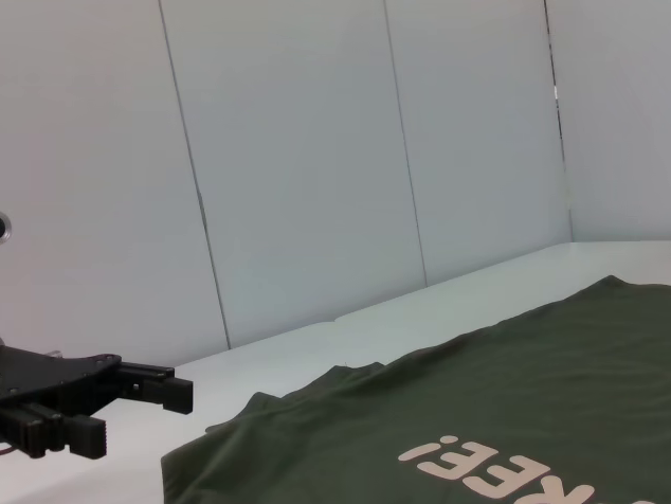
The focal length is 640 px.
Would you say the shirt at (505, 400) lies more than 92cm from where the camera is?
A) No
B) Yes
Answer: A) No
Which is farther away in this picture, pixel (216, 229) or pixel (397, 126)?
A) pixel (216, 229)
B) pixel (397, 126)
Answer: B) pixel (397, 126)
For pixel (598, 125) and pixel (313, 69), which is farther from the camera?
A) pixel (313, 69)
B) pixel (598, 125)
Answer: B) pixel (598, 125)
what is distance of pixel (438, 107) to the camera
A) 114.3cm
B) 208.0cm
Answer: A) 114.3cm
Please report the distance between the lens and pixel (315, 100).
A) 939.6cm
B) 101.4cm
C) 447.4cm
D) 213.0cm
Answer: B) 101.4cm
Estimate depth: pixel (421, 84).
A) 112.3cm
B) 190.5cm
C) 66.2cm
Answer: A) 112.3cm
